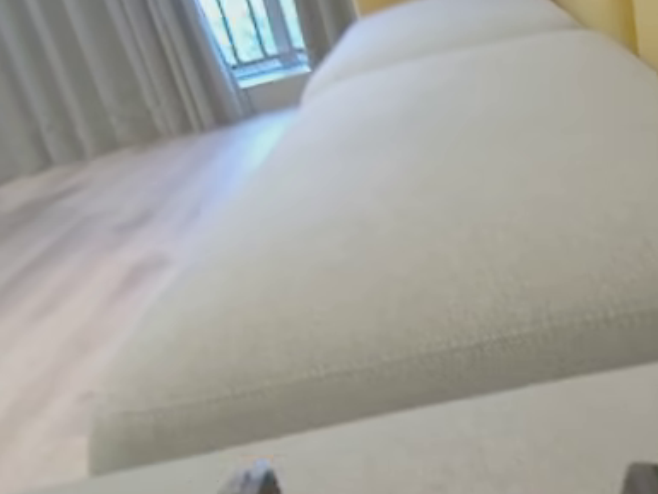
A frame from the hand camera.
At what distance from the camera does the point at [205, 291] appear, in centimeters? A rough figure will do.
About 68 centimeters
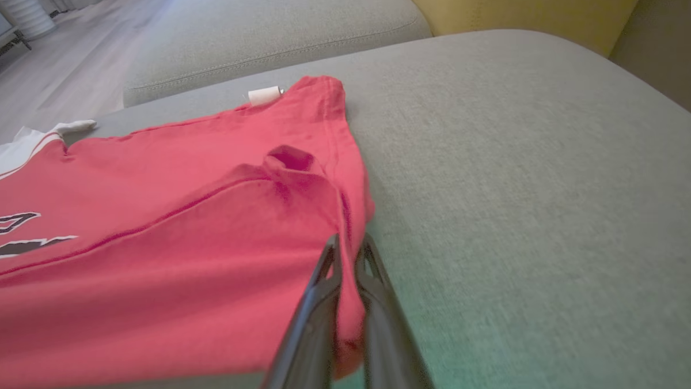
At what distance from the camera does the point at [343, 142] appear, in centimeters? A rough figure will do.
About 20 centimeters
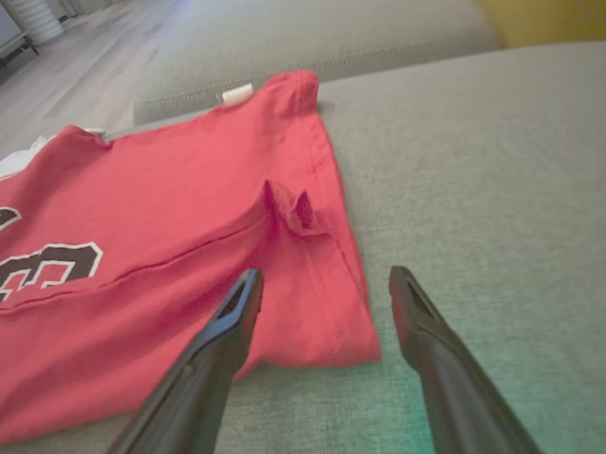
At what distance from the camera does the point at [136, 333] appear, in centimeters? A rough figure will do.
About 13 centimeters
